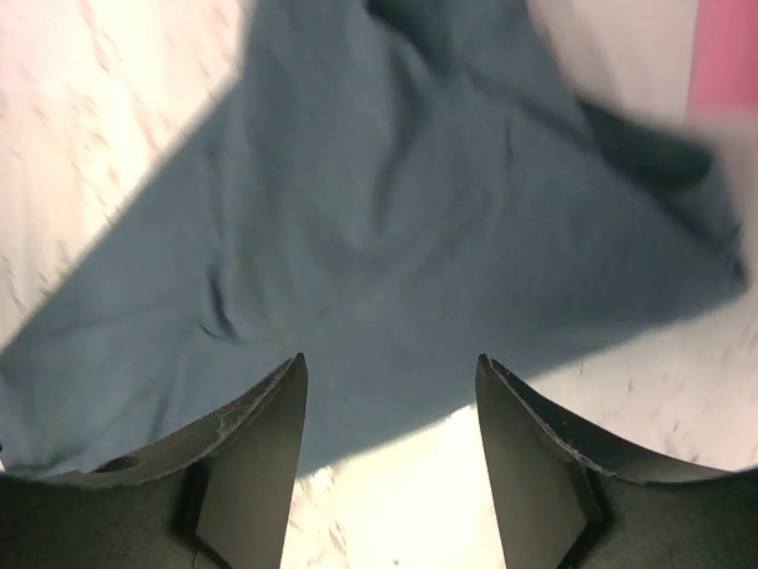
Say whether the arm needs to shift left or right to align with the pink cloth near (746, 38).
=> Hmm, right.
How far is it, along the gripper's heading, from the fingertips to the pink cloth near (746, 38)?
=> About 54 millimetres.
